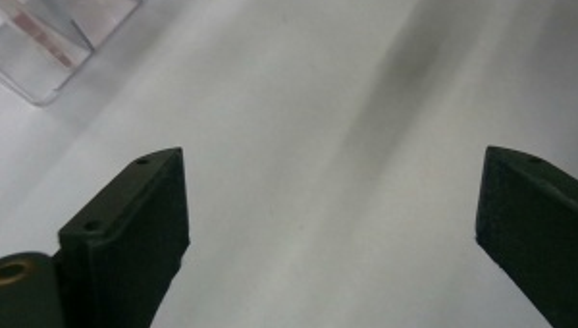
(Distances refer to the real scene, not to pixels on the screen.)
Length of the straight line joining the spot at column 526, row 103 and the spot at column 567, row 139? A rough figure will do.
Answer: 3 cm
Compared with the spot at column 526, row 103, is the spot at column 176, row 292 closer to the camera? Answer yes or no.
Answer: Yes
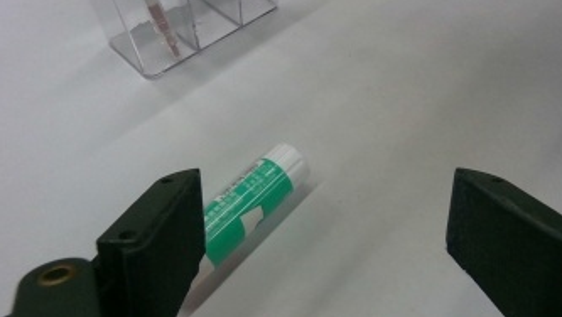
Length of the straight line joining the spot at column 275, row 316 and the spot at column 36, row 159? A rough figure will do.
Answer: 17 cm
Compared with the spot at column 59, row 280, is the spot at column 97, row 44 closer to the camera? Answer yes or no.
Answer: No
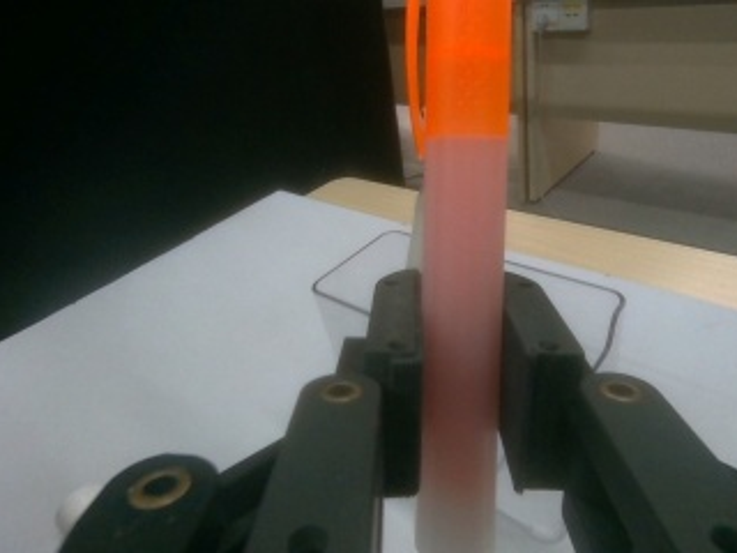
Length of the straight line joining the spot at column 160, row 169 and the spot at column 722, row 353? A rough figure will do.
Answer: 117 cm
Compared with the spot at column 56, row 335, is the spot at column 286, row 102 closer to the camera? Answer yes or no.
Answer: No
